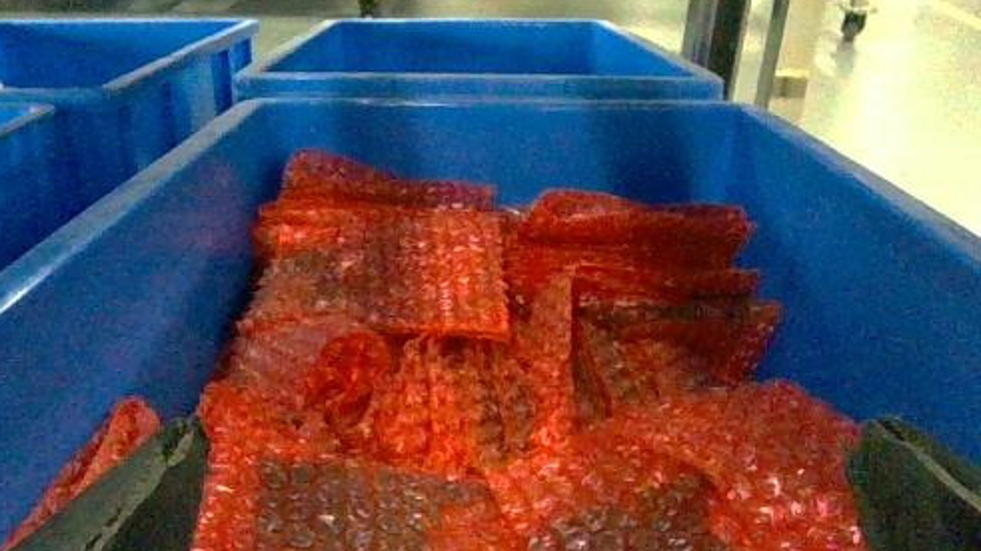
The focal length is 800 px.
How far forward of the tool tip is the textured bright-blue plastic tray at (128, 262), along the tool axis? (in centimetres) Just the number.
20.6
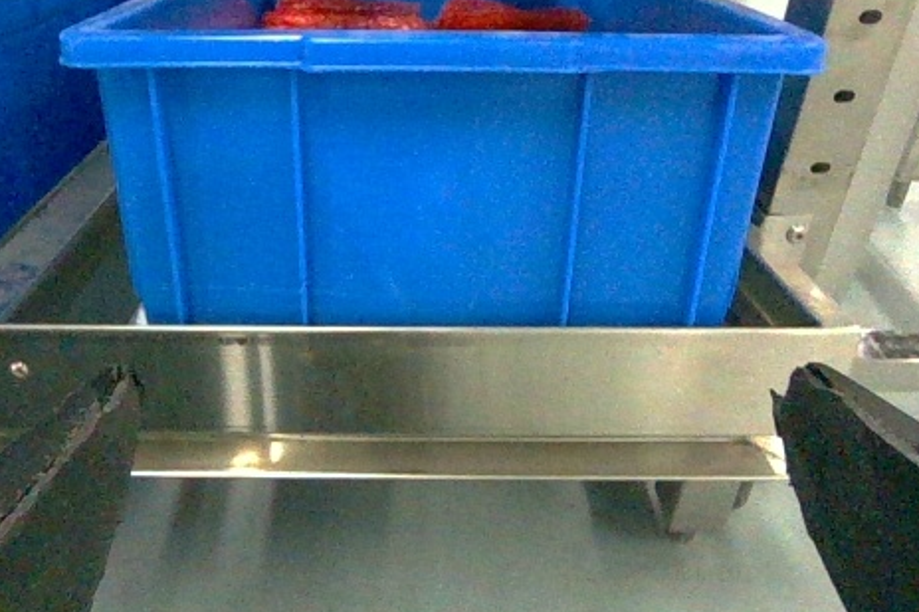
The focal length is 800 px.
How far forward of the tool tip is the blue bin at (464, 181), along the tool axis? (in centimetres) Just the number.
26.5
